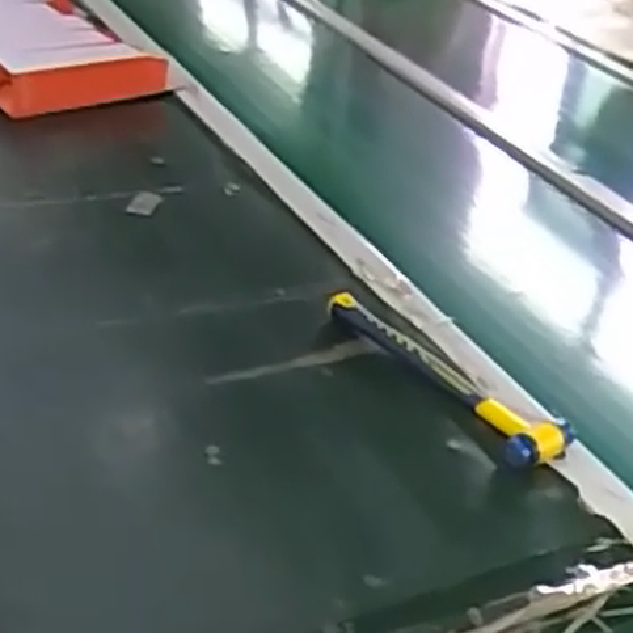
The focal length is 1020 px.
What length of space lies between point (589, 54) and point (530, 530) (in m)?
1.275

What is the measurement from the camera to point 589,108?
213.8 centimetres

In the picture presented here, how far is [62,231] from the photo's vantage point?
3.229ft

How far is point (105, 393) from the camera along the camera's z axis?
0.775 meters

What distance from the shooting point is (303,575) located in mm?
615

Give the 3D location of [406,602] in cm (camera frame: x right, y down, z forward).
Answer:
(5.5, 17.2, 60.1)

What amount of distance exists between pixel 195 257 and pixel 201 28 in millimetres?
1918

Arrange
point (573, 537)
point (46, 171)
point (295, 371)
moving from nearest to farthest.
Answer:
point (573, 537) → point (295, 371) → point (46, 171)

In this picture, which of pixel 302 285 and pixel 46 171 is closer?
pixel 302 285

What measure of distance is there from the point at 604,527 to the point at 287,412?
24.0 cm

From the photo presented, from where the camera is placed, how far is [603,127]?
215.2 cm

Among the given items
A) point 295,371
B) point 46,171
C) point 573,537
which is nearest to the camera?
point 573,537

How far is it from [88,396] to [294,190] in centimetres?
40.4

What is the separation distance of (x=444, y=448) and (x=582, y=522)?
4.31 inches

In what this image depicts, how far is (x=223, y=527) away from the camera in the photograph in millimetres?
657

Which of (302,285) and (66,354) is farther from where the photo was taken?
(302,285)

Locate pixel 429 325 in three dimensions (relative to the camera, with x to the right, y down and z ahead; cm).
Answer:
(9.7, 0.9, 88.5)

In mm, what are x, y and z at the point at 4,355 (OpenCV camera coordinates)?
(-248, 32, 806)

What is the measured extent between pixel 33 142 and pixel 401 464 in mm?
662

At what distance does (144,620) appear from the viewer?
58.8 centimetres

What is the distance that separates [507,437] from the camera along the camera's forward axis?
0.737 m

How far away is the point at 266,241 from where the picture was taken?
100.8cm

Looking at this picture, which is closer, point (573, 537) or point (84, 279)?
point (573, 537)
